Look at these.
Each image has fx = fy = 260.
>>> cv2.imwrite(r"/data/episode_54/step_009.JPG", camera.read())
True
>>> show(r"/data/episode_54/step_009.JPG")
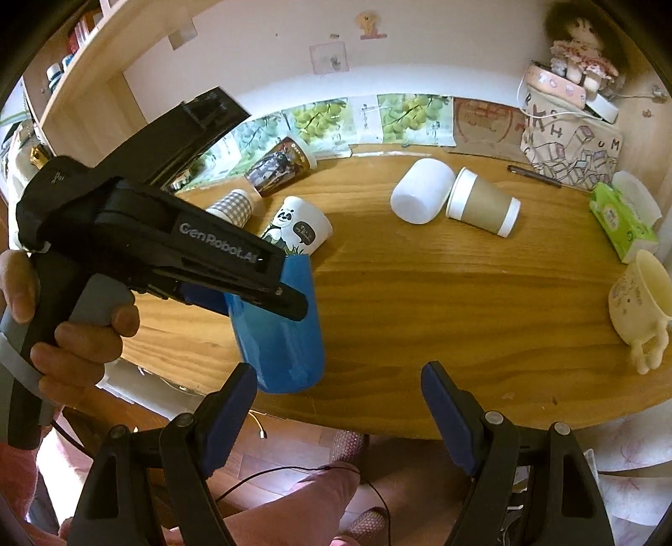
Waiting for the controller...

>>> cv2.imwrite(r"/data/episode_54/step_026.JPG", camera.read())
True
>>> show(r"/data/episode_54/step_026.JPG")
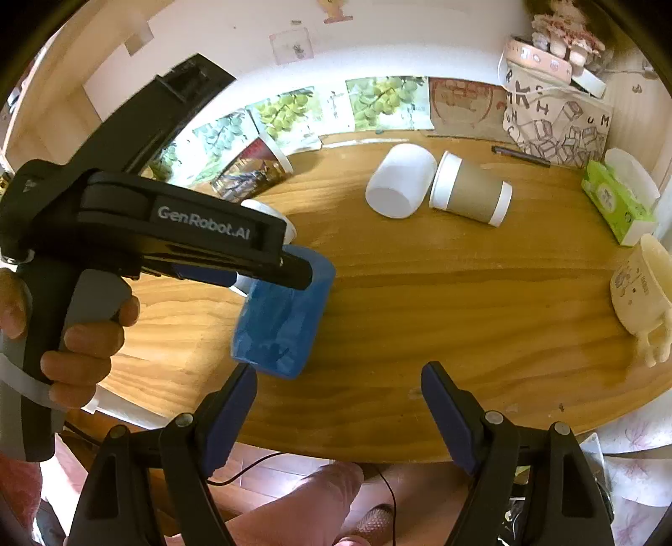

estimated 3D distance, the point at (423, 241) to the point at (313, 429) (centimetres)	20.9
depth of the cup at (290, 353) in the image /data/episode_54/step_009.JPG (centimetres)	17.4
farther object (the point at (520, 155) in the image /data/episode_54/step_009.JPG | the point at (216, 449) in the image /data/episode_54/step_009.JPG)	point at (520, 155) in the image /data/episode_54/step_009.JPG
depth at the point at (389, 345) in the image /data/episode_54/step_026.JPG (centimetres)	21.3
